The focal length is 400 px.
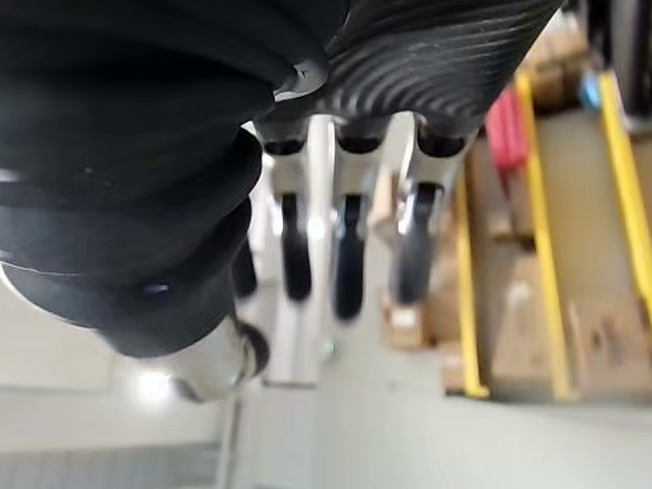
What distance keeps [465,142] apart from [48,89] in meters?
0.12

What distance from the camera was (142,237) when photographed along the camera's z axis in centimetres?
6.4

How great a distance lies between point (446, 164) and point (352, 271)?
0.06m

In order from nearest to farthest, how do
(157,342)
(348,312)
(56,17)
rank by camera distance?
(56,17) → (157,342) → (348,312)

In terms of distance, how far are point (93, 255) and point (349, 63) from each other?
0.06 m

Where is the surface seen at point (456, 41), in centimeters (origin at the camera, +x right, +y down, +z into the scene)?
(2.4, -3.8, 8.1)

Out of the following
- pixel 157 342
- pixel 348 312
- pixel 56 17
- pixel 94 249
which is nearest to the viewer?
pixel 56 17

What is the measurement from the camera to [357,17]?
0.07 m

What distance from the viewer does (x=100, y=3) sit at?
1.60 inches

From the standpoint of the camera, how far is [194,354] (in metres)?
0.11

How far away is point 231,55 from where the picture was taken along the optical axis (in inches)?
2.15

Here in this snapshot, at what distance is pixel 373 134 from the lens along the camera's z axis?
12.3cm

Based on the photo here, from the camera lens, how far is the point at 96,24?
4.2 centimetres

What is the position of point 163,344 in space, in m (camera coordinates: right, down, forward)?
(-0.039, 0.024, 0.094)

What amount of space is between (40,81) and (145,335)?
0.06 meters

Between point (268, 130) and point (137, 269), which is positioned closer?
point (137, 269)

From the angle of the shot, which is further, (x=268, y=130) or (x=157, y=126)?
(x=268, y=130)

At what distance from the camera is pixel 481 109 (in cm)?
11.0

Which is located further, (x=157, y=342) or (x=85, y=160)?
(x=157, y=342)

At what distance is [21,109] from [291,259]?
0.12 metres

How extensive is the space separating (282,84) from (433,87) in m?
0.04

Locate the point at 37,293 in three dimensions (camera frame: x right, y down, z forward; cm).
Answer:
(-5.8, 1.0, 7.6)

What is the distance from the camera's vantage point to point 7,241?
0.198 ft
